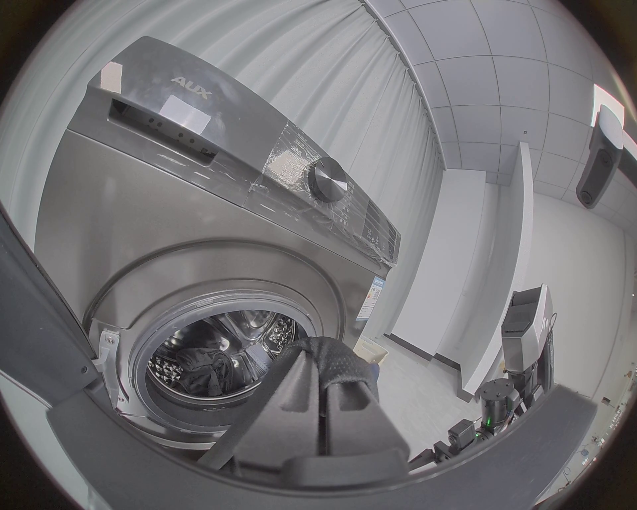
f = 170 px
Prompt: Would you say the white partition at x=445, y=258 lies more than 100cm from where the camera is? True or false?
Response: true

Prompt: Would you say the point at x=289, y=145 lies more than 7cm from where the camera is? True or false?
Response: true

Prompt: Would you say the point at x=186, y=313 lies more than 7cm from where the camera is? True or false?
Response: true

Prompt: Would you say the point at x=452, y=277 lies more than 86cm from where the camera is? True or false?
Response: true

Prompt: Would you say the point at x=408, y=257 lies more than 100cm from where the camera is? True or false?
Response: true

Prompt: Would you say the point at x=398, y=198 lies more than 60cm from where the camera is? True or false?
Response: true

